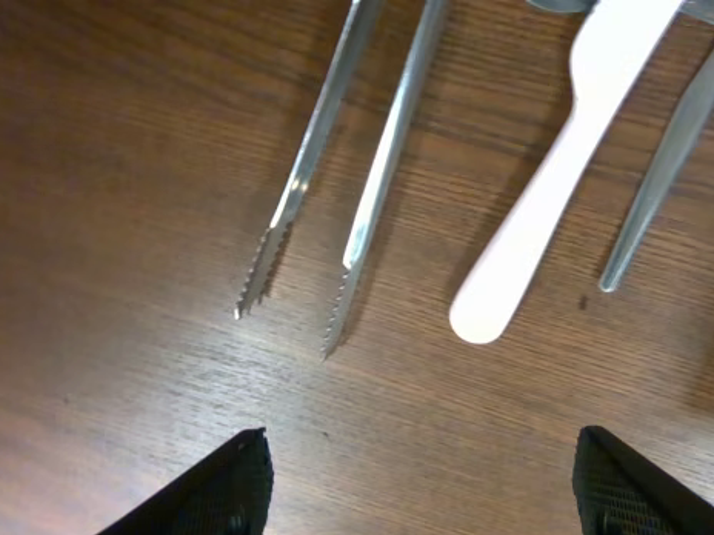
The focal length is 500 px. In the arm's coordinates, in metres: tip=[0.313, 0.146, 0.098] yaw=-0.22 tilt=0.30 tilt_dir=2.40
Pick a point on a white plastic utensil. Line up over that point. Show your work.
White plastic utensil: at (625, 25)
Going straight down, the gripper lands at: (496, 285)
Offset right in the image ≈ 0.036 m
Offset up in the image ≈ 0.089 m
Image right, in the arm's axes = (cos(yaw), sin(yaw)) = (cos(-0.22), sin(-0.22)) = (0.976, -0.218)
Image up, in the arm's axes = (-sin(yaw), cos(yaw)) = (0.218, 0.976)
Move = offset right × image right + offset up × image up = 0.036 × (0.976, -0.218) + 0.089 × (0.218, 0.976) = (0.055, 0.079) m
New position = tip + move = (0.313, 0.146) + (0.055, 0.079) = (0.368, 0.225) m
Distance to move = √(0.055² + 0.079²) = 0.096 m
Already lined up (within 0.02 m)? 0.096 ≥ 0.02, so no
